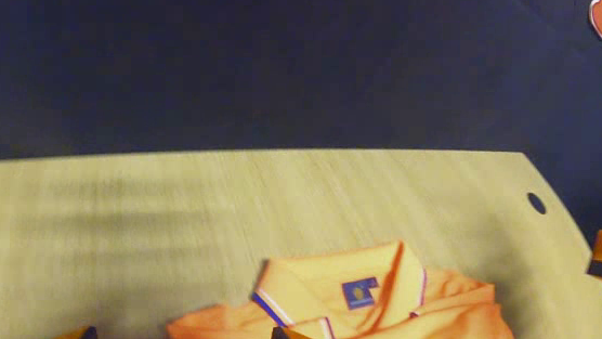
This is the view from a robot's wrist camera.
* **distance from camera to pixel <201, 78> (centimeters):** 30
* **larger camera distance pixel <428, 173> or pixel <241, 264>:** pixel <428, 173>
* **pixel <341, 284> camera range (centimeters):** 30
